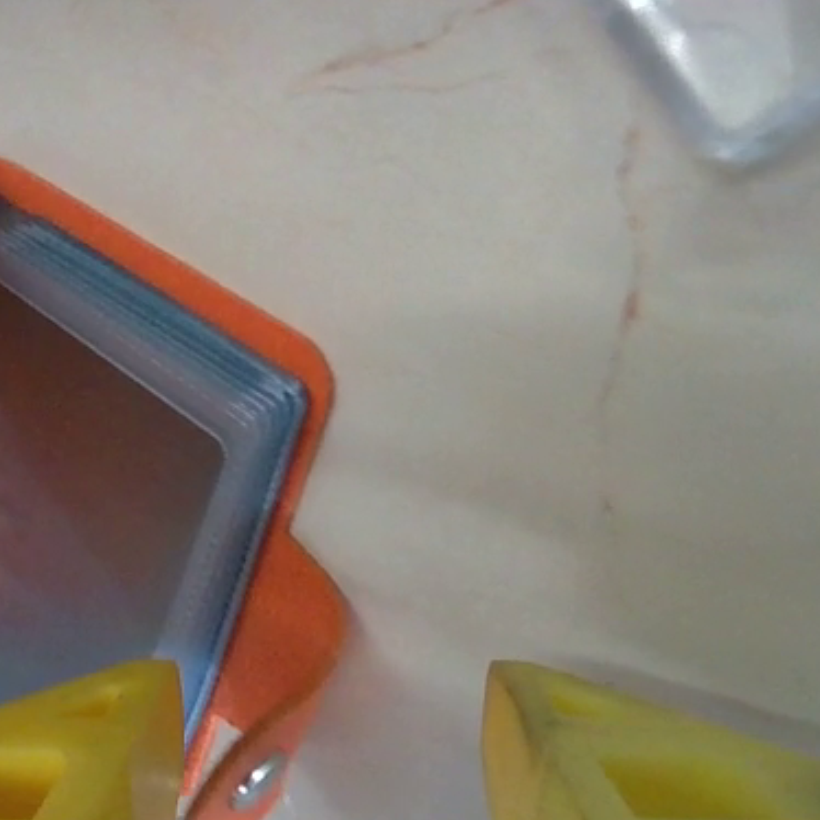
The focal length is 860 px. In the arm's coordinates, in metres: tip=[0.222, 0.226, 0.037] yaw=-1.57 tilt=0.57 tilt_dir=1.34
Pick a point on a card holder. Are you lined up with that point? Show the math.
Card holder: at (53, 481)
Spot straight below the gripper: (437, 589)
Gap right in the picture ≈ -0.065 m
Gap up in the picture ≈ 0.002 m
Picture right, in the arm's axes = (cos(yaw), sin(yaw)) = (cos(-1.57), sin(-1.57)) = (0.001, -1.000)
Picture up, in the arm's axes = (-sin(yaw), cos(yaw)) = (1.000, 0.001)
Move = gap right × picture right + gap up × picture up = -0.065 × (0.001, -1.000) + 0.002 × (1.000, 0.001) = (0.002, 0.065) m
Goal = tip + move = (0.222, 0.226) + (0.002, 0.065) = (0.224, 0.291) m
Length of the move = √(0.002² + 0.065²) = 0.065 m
Lined up (within 0.02 m)? 0.065 ≥ 0.02, so no
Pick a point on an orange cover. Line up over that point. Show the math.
Orange cover: at (303, 601)
Spot straight below the gripper: (437, 589)
Gap right in the picture ≈ -0.021 m
Gap up in the picture ≈ -0.009 m
Picture right, in the arm's axes = (cos(yaw), sin(yaw)) = (cos(-1.57), sin(-1.57)) = (0.001, -1.000)
Picture up, in the arm's axes = (-sin(yaw), cos(yaw)) = (1.000, 0.001)
Move = gap right × picture right + gap up × picture up = -0.021 × (0.001, -1.000) + (-0.009) × (1.000, 0.001) = (-0.009, 0.021) m
Goal = tip + move = (0.222, 0.226) + (-0.009, 0.021) = (0.213, 0.247) m
Length of the move = √((-0.009)² + 0.021²) = 0.023 m
Lined up before the move (within 0.02 m)? 0.023 ≥ 0.02, so no
